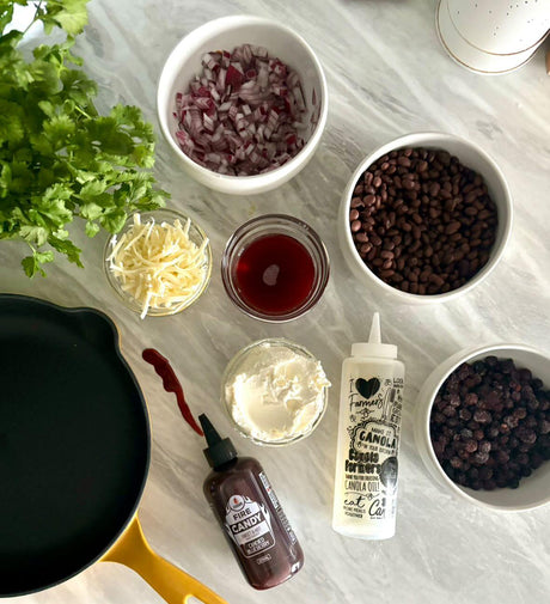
Is the bowl of diced red onion @ (243, 104) small enough across to fit a 300 millimetres opening? Write 1 for yes and 0 for no.
Answer:
1
With the gripper opened to 300 millimetres, will the white ceramic bowl @ (231, 40) fit between the fingers? Write 1 for yes and 0 for no.
Answer:
1
Can the hand, opened 300 millimetres, get around the bowl of black bean @ (426, 218)? Write 1 for yes and 0 for no.
Answer:
1
Jaw opening for the black squeeze bottle @ (249, 513)? Report lengths in millimetres. Reply in plain English.
Answer:
Just about 54 millimetres.
What's the range from the camera to the bowl of black bean @ (426, 218)? Report lengths in millimetres. Reply in plain English.
Answer:
It's 889 millimetres away.
How much distance separates the camera from the bowl of diced red onion @ (243, 104)? Report lengths in millimetres. Reply in plain English.
Answer:
Somewhere near 882 millimetres.
